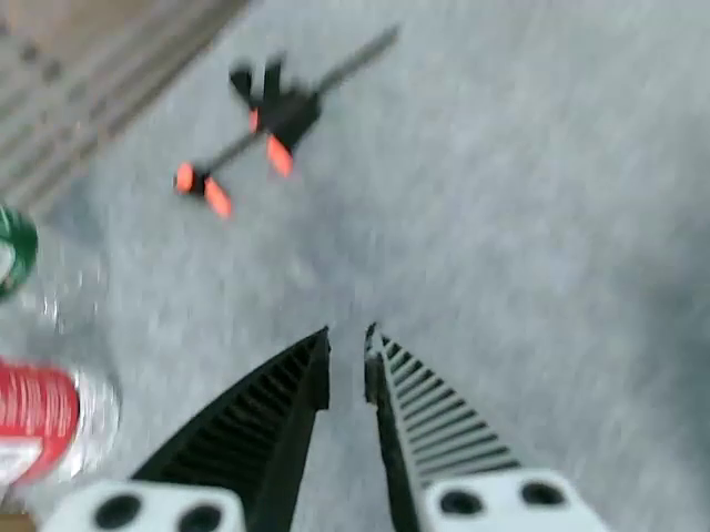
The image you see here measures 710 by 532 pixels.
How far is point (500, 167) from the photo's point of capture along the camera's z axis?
280 millimetres

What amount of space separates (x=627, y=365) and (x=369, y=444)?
125 mm

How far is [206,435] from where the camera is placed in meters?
0.09

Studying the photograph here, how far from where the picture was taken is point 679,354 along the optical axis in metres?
0.23

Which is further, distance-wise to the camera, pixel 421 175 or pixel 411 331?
pixel 421 175

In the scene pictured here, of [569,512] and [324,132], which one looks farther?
[324,132]

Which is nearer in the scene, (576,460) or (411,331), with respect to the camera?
(576,460)

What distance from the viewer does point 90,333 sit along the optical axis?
0.31 meters

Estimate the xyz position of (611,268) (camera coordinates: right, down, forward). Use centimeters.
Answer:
(12.6, 0.1, 24.6)

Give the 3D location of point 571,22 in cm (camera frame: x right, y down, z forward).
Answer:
(13.2, -14.8, 30.6)

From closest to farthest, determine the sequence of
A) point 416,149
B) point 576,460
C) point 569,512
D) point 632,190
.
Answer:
point 569,512
point 576,460
point 632,190
point 416,149

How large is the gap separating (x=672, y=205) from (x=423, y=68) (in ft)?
0.54

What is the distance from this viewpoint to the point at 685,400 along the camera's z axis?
0.718ft

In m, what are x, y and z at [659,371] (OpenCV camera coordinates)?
(0.137, 0.047, 0.225)

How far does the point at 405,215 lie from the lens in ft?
0.93

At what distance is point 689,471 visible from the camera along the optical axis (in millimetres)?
209

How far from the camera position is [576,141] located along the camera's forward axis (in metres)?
0.28

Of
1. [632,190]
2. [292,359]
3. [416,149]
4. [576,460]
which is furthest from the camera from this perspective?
[416,149]

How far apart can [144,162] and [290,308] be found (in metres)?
0.16

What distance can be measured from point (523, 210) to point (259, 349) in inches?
6.38

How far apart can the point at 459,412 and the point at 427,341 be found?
0.16 m

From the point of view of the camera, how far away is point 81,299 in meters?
0.32

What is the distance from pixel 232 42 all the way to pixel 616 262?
29.5 centimetres
